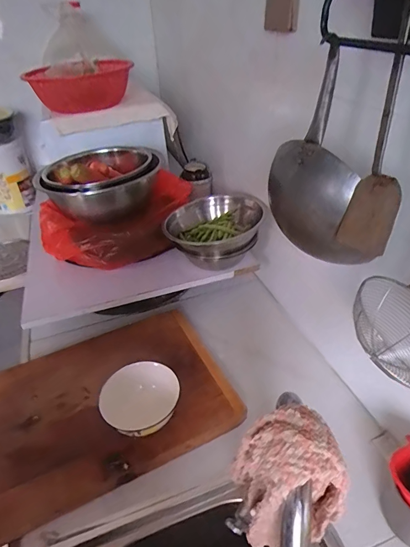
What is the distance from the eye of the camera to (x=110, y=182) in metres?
0.79

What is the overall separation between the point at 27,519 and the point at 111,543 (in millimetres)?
126

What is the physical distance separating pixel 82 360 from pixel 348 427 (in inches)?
20.43

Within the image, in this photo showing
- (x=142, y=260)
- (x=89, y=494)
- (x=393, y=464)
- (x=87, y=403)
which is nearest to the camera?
(x=393, y=464)

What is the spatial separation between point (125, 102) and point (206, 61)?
1.741ft

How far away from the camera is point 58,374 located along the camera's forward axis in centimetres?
71.8

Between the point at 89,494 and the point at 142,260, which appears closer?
the point at 89,494

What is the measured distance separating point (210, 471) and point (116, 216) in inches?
22.70

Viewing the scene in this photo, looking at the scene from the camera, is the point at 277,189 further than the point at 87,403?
No

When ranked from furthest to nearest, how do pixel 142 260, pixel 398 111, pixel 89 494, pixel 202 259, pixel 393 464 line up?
pixel 142 260 > pixel 202 259 > pixel 89 494 > pixel 393 464 > pixel 398 111

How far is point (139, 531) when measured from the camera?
1.739 ft

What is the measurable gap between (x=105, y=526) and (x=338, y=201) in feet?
1.81

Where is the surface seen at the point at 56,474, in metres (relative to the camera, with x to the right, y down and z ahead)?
(-0.228, 0.309, 0.564)

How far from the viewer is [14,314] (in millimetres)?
1173

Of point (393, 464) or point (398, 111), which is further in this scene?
point (393, 464)

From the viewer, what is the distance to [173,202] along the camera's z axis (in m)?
0.89

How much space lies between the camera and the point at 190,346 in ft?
2.48

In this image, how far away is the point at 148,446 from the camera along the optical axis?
1.934ft

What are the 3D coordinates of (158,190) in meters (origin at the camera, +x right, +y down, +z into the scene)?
(-0.114, -0.203, 0.897)

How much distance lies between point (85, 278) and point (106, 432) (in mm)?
397

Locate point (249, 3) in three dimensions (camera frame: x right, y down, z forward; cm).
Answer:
(15.9, -96.7, 131.7)

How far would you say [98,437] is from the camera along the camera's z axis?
23.81 inches

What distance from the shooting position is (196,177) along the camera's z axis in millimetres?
1089
